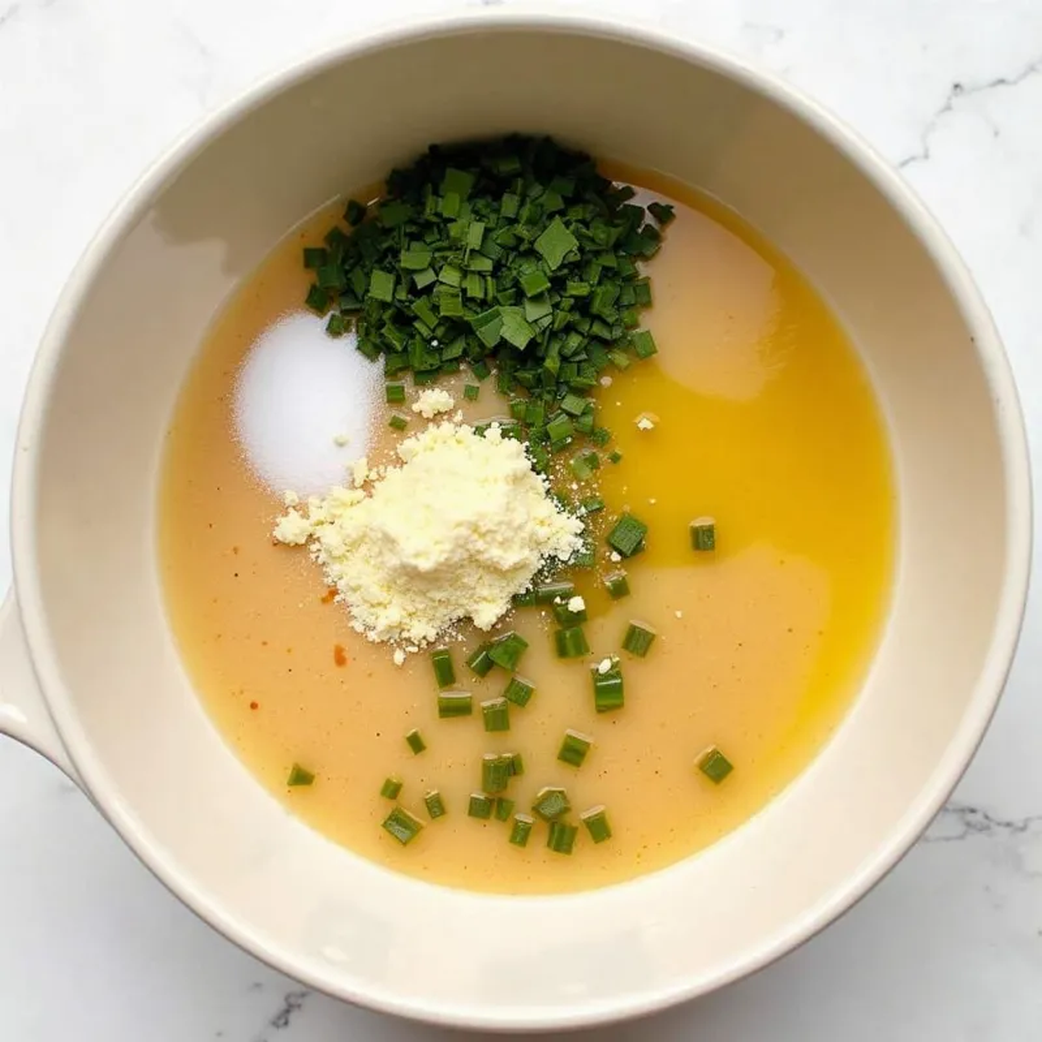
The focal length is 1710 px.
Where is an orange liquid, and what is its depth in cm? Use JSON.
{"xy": [707, 610], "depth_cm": 35.9}
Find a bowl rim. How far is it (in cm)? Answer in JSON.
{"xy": [784, 102], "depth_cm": 31.5}
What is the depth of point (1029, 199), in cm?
35.7
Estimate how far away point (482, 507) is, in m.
0.336
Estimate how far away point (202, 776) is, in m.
0.351
